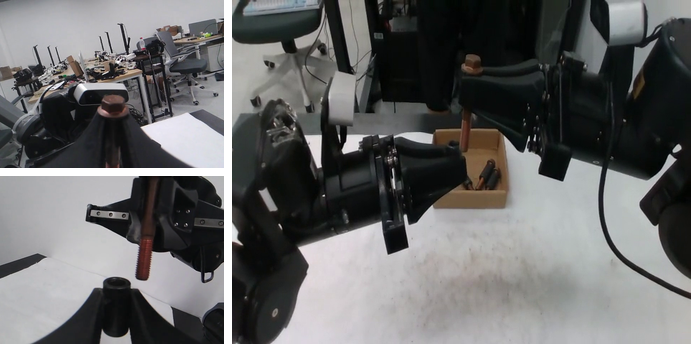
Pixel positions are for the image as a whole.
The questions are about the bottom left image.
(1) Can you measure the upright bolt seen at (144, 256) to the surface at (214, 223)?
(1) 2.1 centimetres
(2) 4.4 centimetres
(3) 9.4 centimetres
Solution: (3)
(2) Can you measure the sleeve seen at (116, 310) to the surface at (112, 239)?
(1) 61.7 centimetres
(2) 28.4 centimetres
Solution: (1)
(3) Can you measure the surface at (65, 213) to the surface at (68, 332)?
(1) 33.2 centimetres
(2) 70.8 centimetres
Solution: (2)
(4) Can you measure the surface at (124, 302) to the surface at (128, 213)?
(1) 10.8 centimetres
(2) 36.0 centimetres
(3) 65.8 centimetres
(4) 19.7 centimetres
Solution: (1)
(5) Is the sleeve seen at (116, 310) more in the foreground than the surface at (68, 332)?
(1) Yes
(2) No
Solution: (2)
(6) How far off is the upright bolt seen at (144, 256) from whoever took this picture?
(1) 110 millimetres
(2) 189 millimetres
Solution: (1)
